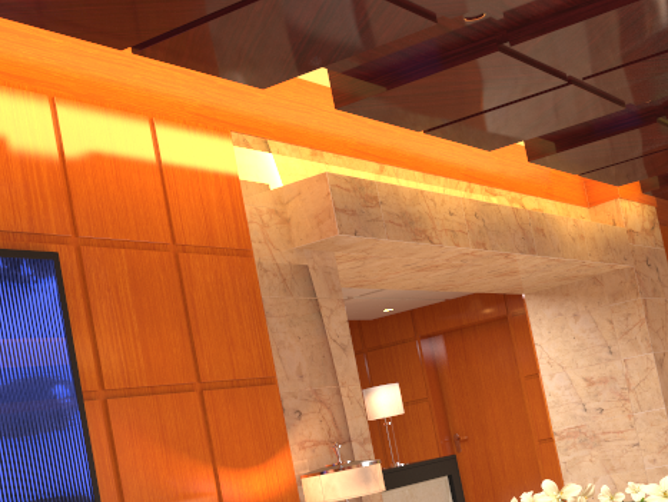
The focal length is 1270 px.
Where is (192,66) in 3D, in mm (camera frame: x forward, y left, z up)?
(6139, 673, 878)

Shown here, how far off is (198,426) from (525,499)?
3.08 m

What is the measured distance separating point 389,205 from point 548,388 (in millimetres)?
5655

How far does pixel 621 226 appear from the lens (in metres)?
13.6

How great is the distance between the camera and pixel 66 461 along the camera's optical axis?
601 centimetres

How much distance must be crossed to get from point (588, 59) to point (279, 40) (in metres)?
2.15

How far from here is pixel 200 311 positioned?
729 centimetres

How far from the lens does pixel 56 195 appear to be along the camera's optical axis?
651cm

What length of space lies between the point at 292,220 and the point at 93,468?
2.74 metres

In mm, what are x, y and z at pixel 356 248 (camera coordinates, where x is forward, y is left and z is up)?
(8873, -162, 18)

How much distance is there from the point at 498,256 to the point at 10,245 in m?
5.41

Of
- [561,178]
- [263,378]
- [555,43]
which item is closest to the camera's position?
[555,43]

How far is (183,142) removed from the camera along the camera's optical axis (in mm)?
7570

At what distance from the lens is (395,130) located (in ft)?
33.2

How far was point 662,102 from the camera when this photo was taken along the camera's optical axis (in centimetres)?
910

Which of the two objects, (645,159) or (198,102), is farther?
(645,159)

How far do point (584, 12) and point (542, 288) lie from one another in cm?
753

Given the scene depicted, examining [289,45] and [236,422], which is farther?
[236,422]

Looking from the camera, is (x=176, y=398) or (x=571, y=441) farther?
(x=571, y=441)

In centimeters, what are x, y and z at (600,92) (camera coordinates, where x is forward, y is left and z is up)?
(820, -172, 103)

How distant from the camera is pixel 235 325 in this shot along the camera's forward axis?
24.7 feet

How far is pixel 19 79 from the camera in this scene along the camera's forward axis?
654 centimetres

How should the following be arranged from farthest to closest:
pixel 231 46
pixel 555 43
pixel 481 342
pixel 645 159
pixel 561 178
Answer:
pixel 481 342 > pixel 561 178 > pixel 645 159 > pixel 555 43 > pixel 231 46
